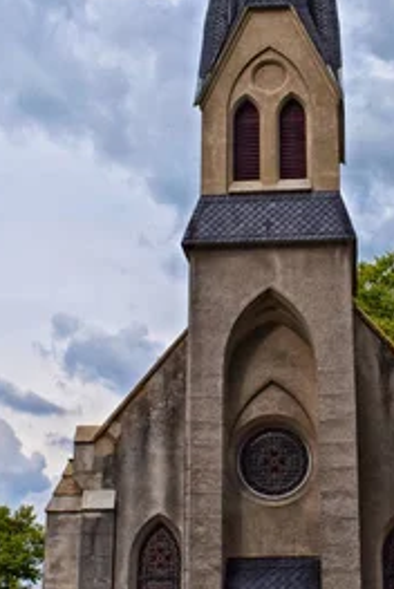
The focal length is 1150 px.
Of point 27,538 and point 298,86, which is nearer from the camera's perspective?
point 298,86

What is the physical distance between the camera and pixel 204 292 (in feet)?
74.0

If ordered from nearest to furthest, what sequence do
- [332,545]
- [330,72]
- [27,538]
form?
[332,545] → [330,72] → [27,538]

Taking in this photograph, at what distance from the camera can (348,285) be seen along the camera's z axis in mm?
22094

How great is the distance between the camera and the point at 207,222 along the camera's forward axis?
76.0ft

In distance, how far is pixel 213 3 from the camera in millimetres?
26560

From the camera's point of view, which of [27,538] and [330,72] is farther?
[27,538]

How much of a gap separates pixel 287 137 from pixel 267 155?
2.22ft

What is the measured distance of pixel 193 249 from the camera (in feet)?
74.8

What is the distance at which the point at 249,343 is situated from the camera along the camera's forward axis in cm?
2336

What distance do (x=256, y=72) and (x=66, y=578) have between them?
11127 millimetres

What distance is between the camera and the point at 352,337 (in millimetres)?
21818

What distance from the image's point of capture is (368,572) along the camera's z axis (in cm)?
2165

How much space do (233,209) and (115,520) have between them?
21.7 ft

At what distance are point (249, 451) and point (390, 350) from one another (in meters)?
3.47

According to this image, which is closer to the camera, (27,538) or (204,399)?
(204,399)

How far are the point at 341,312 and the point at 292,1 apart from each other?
737 cm

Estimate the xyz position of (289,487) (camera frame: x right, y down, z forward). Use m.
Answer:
(1.82, 3.75, 22.50)

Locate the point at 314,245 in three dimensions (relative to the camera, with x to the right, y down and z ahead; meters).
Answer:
(2.31, -0.97, 22.41)

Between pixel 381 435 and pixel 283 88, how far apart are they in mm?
7612

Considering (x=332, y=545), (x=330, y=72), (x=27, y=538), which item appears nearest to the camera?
(x=332, y=545)

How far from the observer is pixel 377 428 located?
74.0 feet

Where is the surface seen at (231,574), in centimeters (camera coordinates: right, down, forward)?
(65, 518, 2152)
